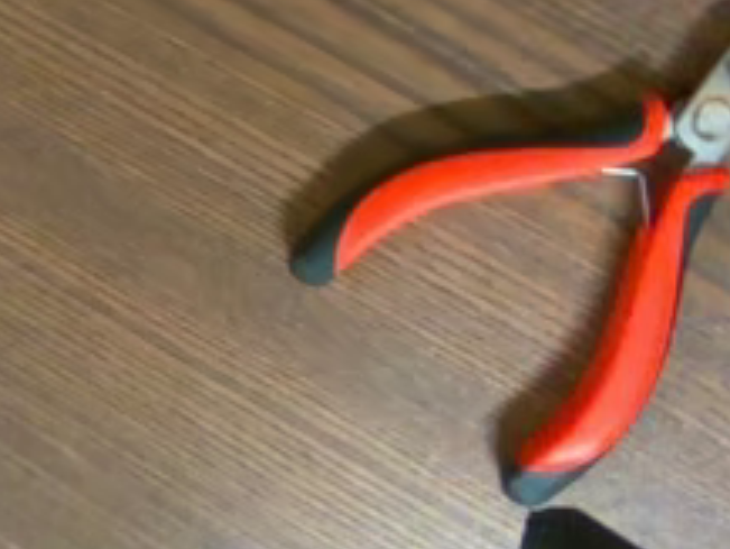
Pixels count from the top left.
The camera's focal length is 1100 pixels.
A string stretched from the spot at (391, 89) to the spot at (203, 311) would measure 0.066 m.
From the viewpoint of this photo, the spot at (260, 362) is 0.260 m away.
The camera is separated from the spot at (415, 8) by 0.248 m.
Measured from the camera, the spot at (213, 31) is 0.245 m away.
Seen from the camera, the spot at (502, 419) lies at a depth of 0.266 m.
